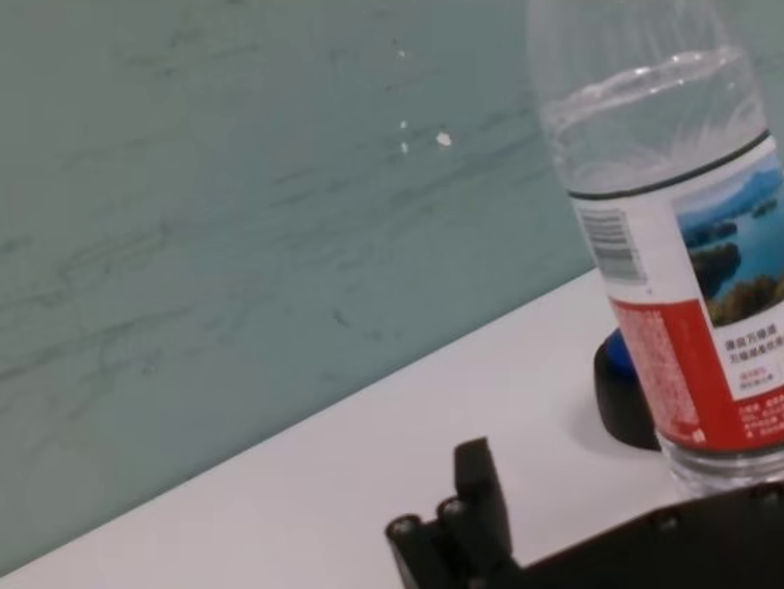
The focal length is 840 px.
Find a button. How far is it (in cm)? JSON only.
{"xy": [621, 391], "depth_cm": 34.8}
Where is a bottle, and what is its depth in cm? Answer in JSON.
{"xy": [690, 236], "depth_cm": 24.1}
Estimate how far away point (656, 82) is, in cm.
23.1
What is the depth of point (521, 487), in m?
0.361
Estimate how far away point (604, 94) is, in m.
0.239
